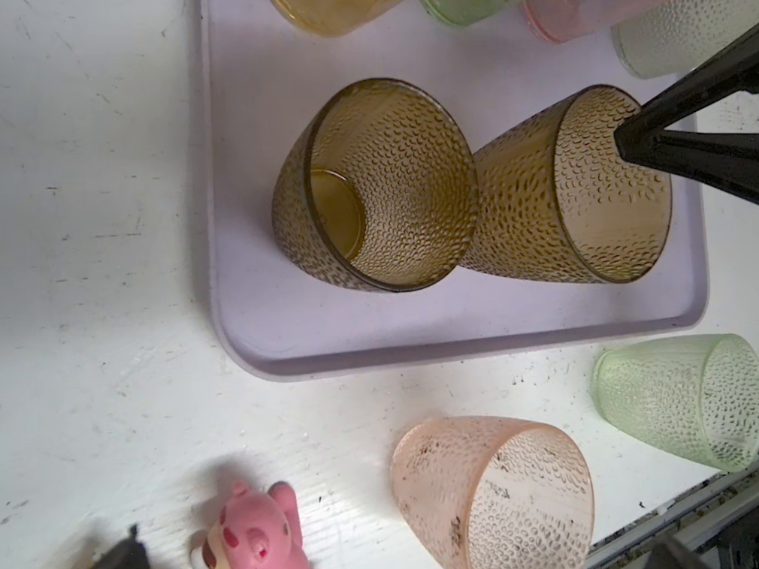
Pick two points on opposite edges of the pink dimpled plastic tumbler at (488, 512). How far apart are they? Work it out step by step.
Physical size ≈ 7.5 cm
Opposite edges: (439, 562), (566, 435)
Apparent size = √((566 - 439)² + (562 - 435)²) = 180 px
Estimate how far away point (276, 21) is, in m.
0.25
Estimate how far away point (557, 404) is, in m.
0.33
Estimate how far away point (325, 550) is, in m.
0.24
